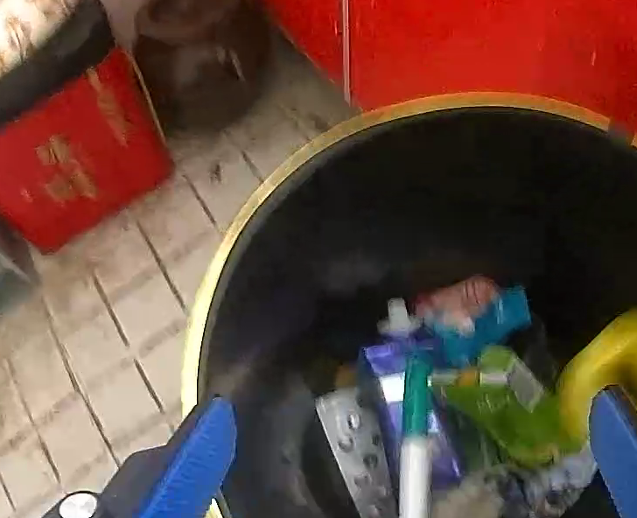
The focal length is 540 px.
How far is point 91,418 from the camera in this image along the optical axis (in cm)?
68.2

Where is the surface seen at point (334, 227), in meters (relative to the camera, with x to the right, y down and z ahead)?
(0.008, -0.016, 0.275)

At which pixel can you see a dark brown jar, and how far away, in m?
(199, 50), 0.721 m

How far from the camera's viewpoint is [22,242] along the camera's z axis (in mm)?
769

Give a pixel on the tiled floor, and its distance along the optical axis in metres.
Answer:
(99, 299), 0.760 metres

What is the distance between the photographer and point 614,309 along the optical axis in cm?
28.4

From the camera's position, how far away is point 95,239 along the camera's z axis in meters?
0.80

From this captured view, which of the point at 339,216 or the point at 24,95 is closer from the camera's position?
the point at 339,216

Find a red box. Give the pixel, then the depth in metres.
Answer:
(64, 159), 0.669 metres

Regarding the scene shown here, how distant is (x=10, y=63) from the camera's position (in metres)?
0.55

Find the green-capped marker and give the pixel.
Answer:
(416, 448)

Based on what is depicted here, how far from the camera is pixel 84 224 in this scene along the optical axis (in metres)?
0.79

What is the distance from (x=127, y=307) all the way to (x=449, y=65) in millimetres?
550

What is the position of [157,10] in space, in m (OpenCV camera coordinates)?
(-0.261, -0.377, 0.745)

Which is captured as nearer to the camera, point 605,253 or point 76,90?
point 605,253

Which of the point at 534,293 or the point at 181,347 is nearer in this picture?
the point at 534,293

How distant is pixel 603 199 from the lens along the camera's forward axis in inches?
9.79

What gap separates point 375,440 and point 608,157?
25.1cm

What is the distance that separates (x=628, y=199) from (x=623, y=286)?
6.1cm

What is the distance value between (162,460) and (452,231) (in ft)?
0.85

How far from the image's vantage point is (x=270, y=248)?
0.766 feet

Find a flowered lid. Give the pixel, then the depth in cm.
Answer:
[11,15], 54.8 cm
